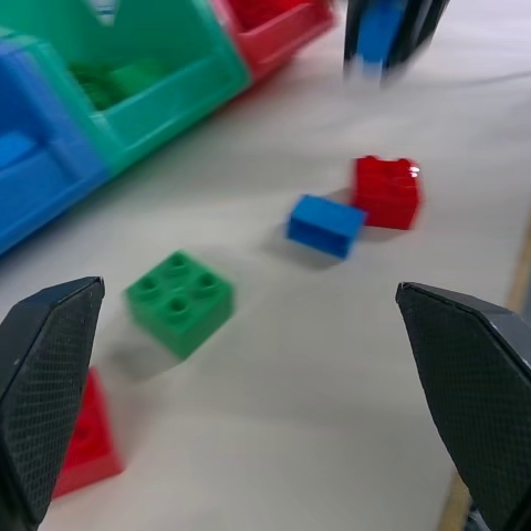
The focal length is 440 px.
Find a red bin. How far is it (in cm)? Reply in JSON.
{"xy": [270, 30], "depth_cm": 29.0}
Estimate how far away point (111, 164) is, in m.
0.214
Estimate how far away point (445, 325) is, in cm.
8.3
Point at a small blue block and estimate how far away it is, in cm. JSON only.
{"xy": [326, 226], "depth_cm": 20.2}
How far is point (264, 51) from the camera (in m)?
0.287
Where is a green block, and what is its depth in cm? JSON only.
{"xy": [179, 301], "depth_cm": 17.2}
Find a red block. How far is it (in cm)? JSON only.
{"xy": [386, 185], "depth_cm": 21.2}
